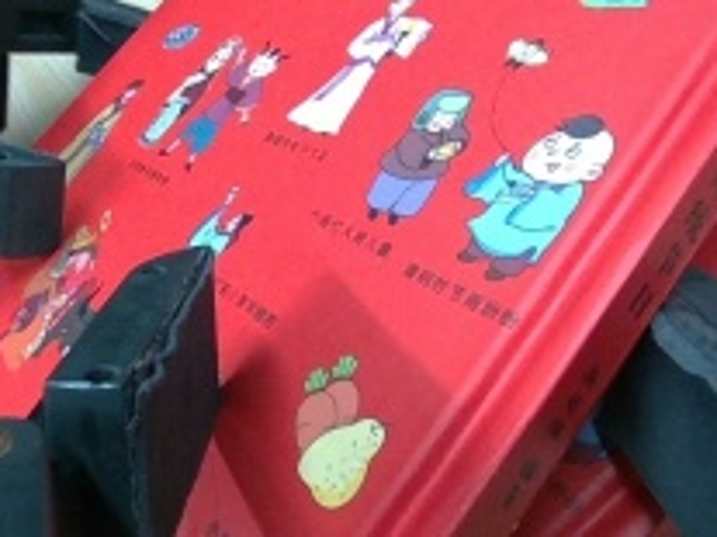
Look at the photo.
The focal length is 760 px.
Tell me whether the surface at column 614, row 174 is closer to the camera than the surface at column 310, row 233. True or false?
Answer: True.
Tell me whether the surface at column 348, row 237 is closer to the camera than the surface at column 129, row 531. True or false?
Answer: False.
Tell me whether the surface at column 53, row 81 is closer to the camera than the surface at column 368, row 459. True or false?
Answer: False.
